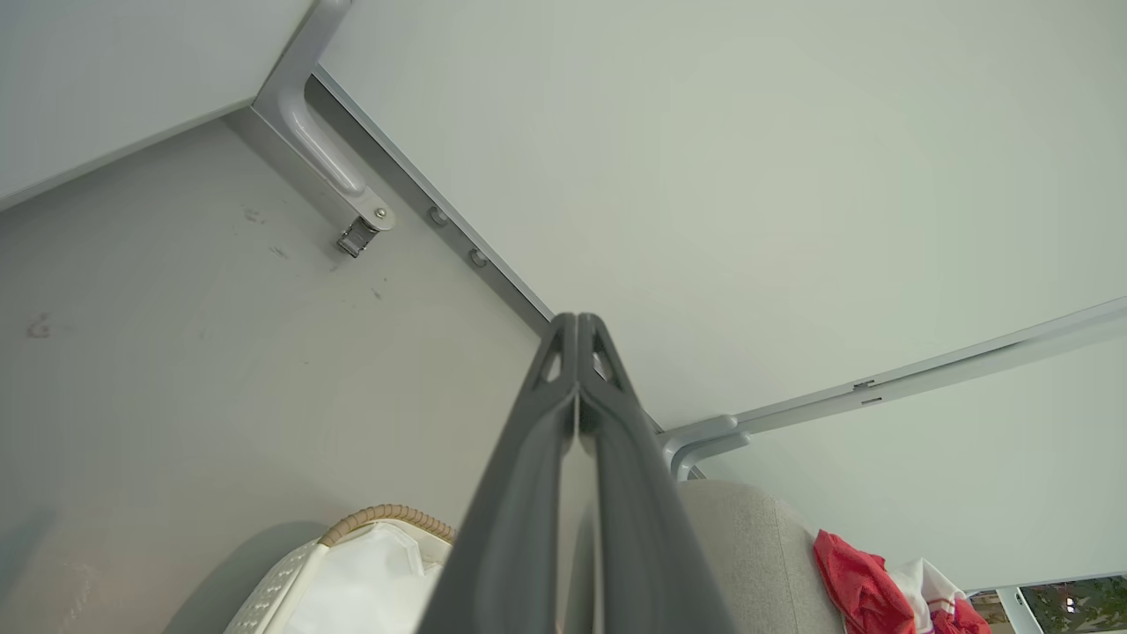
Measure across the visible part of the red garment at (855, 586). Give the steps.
True size: about 7.4 cm
Edge pixels: (832, 599), (885, 572)
Size in the image = sqrt((885 - 832)^2 + (599 - 572)^2) = 59 px
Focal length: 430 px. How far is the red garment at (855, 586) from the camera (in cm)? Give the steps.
Depth = focal length * true size / size in the image = 430 * 7.4 / 59 = 53.9 cm
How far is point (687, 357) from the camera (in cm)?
81.7
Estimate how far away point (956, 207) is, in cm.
55.2
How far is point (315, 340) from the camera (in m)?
0.524
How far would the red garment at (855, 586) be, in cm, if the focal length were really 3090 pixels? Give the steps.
Depth = focal length * true size / size in the image = 3090 * 7.4 / 59 = 387.6 cm
